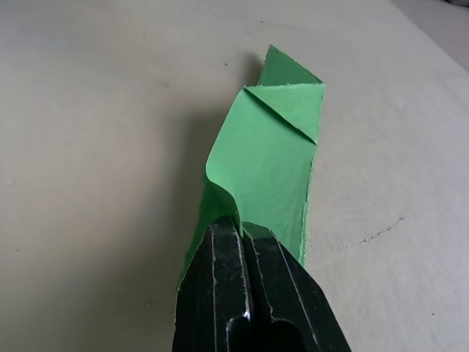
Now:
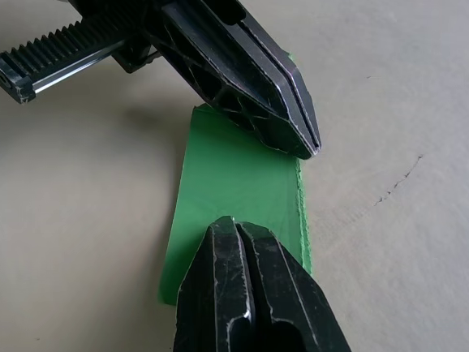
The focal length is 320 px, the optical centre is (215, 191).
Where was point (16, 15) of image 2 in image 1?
out of view
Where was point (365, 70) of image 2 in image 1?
[372, 136]
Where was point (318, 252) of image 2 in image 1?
[305, 264]
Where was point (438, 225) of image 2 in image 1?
[405, 276]
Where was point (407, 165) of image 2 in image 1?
[390, 221]
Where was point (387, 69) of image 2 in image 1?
[389, 142]
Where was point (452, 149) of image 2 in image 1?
[426, 222]
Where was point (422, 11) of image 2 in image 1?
[422, 111]
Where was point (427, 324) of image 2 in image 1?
out of view
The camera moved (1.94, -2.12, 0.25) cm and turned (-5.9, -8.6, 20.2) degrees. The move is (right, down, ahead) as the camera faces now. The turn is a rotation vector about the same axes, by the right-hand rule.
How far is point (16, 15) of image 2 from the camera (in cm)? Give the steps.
In image 1: out of view, so can't triangulate
Depth ≈ 16.6 cm
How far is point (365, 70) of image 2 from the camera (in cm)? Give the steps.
In image 1: (372, 136)
Lens distortion: small
Without the rotation = (372, 136) rotated by (5.9, 8.6, -20.2) degrees = (403, 29)
Shift in y = 29 - 70 = -41 px
Pixels from centre = 29 - 191 = -162 px
Depth = (focal length × move down - pixels from centre × move ahead) / shift = (320 × (-2.12) - (-162) × 0.25) / (-41) = (-678.4 - (-40.5)) / (-41) = -637.9 / (-41) = 15.6 cm
